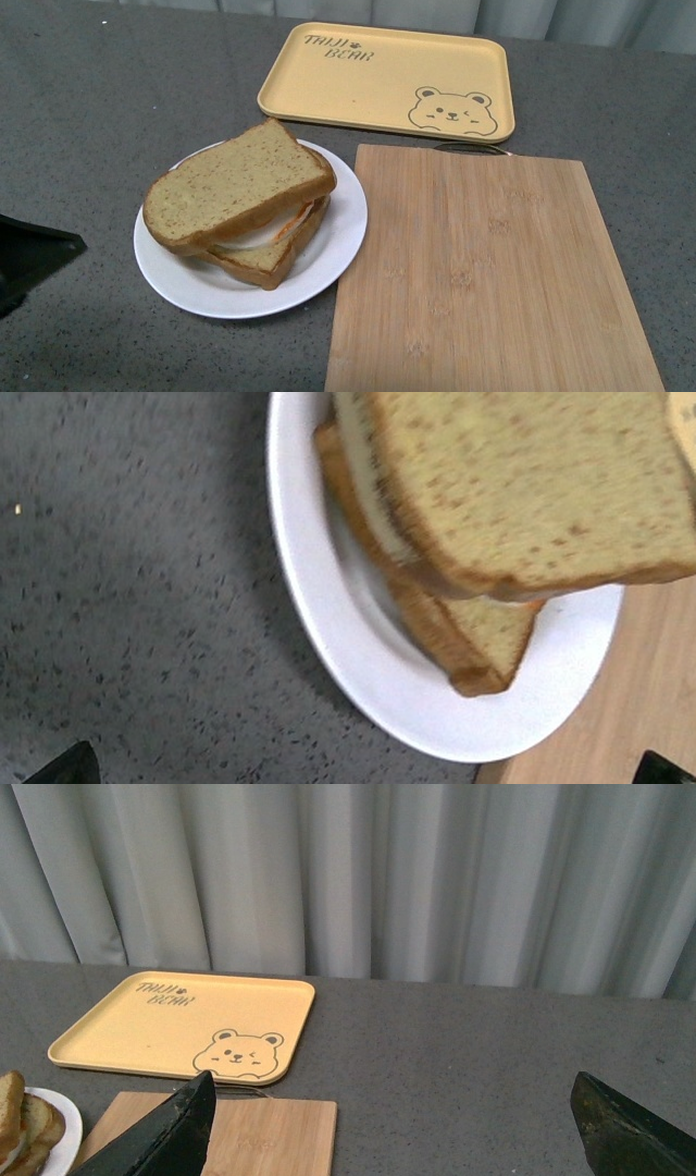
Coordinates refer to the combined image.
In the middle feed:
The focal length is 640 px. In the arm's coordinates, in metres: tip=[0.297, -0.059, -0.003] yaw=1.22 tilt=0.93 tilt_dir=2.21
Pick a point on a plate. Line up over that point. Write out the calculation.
Plate: at (343, 637)
Spot straight below the gripper: (121, 773)
Error right in the image: about 0.054 m
Error up in the image: about 0.043 m
Image right, in the arm's axes = (cos(yaw), sin(yaw)) = (cos(1.22), sin(1.22)) = (0.344, 0.939)
Image up, in the arm's axes = (-sin(yaw), cos(yaw)) = (-0.939, 0.344)
Move = error right * image right + error up * image up = 0.054 * (0.344, 0.939) + 0.043 * (-0.939, 0.344) = (-0.022, 0.065) m
Goal = tip + move = (0.297, -0.059) + (-0.022, 0.065) = (0.275, 0.006) m
Length of the move = sqrt((-0.022)^2 + 0.065^2) = 0.069 m
Lined up before the move (within 0.02 m)? 0.069 >= 0.02, so no
